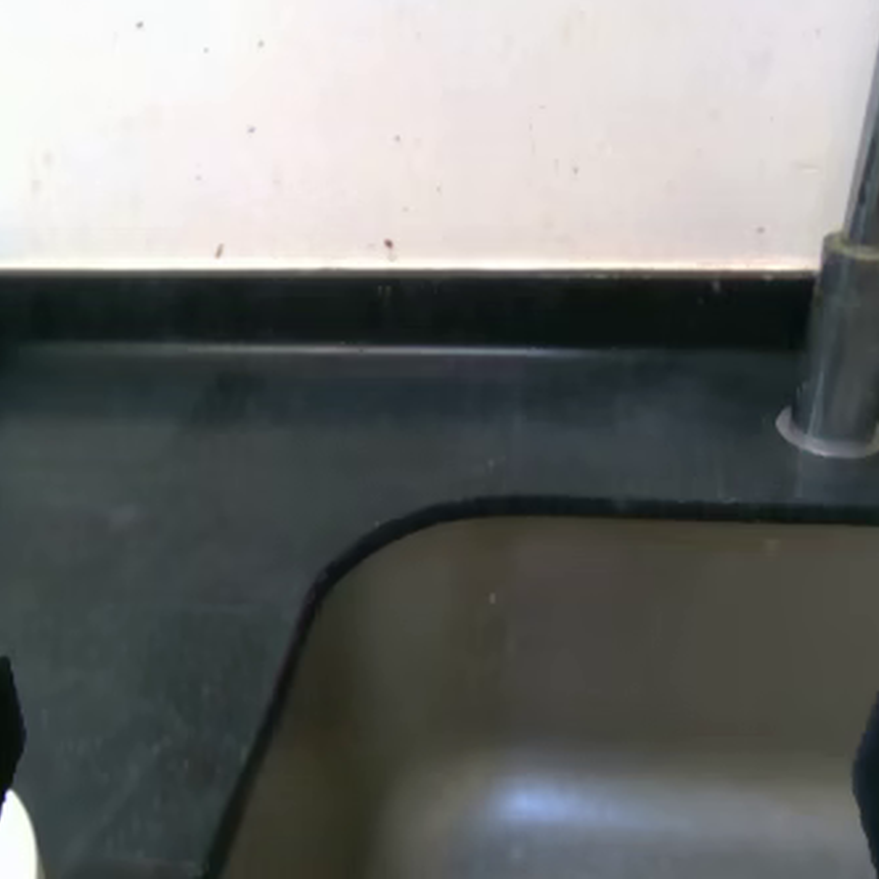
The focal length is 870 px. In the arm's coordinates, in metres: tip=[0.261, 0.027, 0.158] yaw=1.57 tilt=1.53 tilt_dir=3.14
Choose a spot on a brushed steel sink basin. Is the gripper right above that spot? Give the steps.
Brushed steel sink basin: at (581, 692)
Going straight down, the gripper lands: below the picture
Error right in the picture: about 0.044 m
Error up in the picture: about 0.215 m
Picture right, in the arm's axes = (cos(yaw), sin(yaw)) = (cos(1.57), sin(1.57)) = (0.001, 1.000)
Picture up, in the arm's axes = (-sin(yaw), cos(yaw)) = (-1.000, 0.001)
Move = error right * picture right + error up * picture up = 0.044 * (0.001, 1.000) + 0.215 * (-1.000, 0.001) = (-0.215, 0.044) m
New position = tip + move = (0.261, 0.027) + (-0.215, 0.044) = (0.046, 0.071) m
Distance to move = sqrt((-0.215)^2 + 0.044^2) = 0.219 m
Lined up (within 0.02 m)? 0.219 >= 0.02, so no
